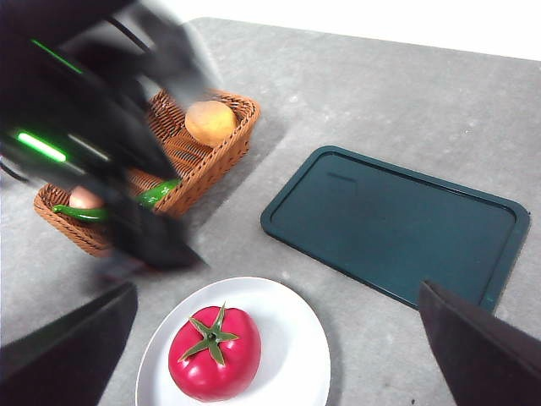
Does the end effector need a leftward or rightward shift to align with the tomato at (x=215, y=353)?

Left.

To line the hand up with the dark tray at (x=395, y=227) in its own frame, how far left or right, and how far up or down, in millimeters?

Right 132 millimeters; down 110 millimeters.

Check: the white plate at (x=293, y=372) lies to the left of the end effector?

No.

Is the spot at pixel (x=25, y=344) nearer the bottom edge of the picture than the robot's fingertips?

Yes.

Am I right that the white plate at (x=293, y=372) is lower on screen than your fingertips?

Yes.

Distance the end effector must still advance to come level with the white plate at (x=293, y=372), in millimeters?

About 169 millimeters.

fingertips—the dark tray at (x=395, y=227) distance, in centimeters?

About 33.2 centimeters.

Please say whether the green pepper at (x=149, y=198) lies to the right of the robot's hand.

No.

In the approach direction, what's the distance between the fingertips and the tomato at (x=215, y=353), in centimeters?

About 14.6 centimeters.

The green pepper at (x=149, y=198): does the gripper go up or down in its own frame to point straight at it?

Down.

